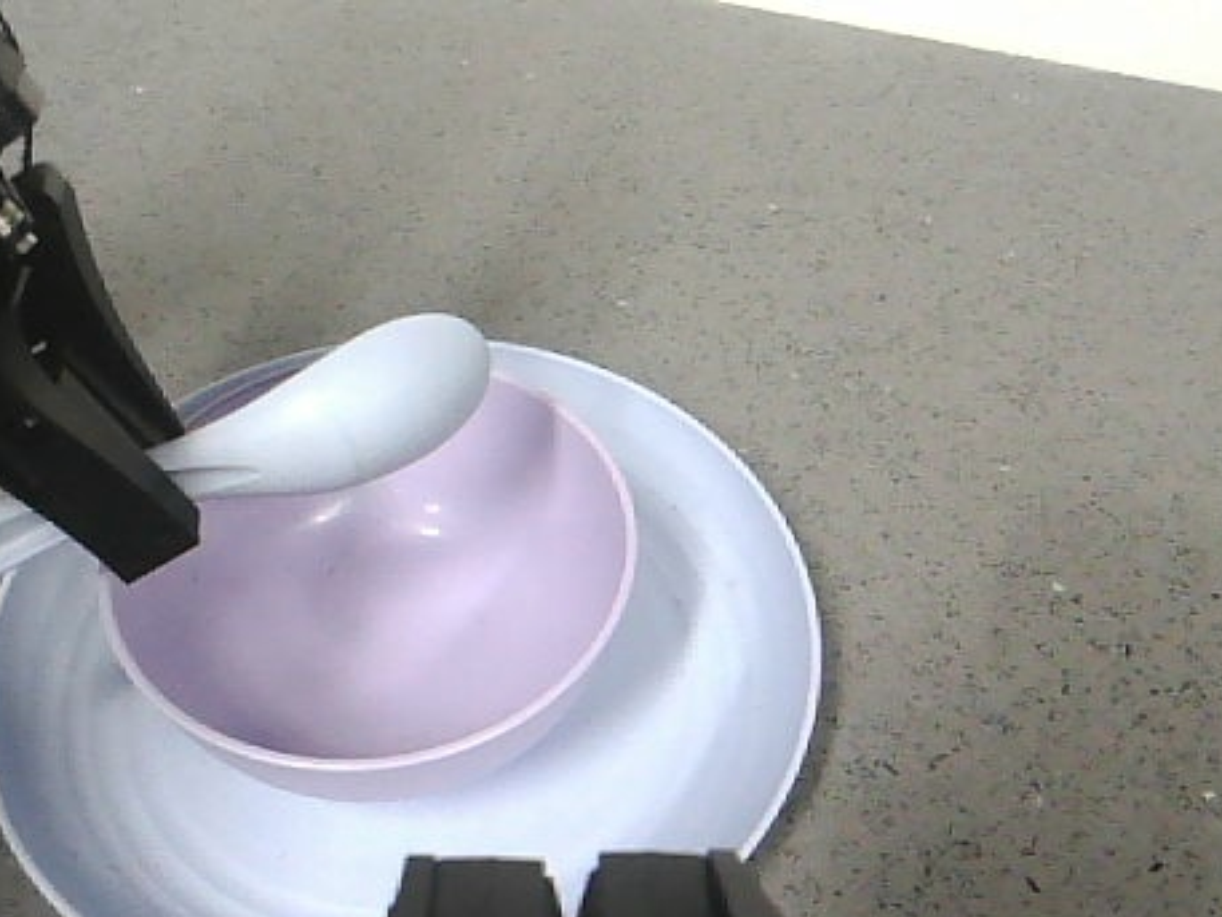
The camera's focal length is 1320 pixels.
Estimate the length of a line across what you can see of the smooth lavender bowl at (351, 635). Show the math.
Physical size ≈ 12.3 cm
Opposite edges: (168, 713), (632, 517)
Size in pixels = √((632 - 168)² + (713 - 517)²) = 504 px
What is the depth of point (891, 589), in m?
0.403
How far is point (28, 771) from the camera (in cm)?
34.2
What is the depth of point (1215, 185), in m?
0.529
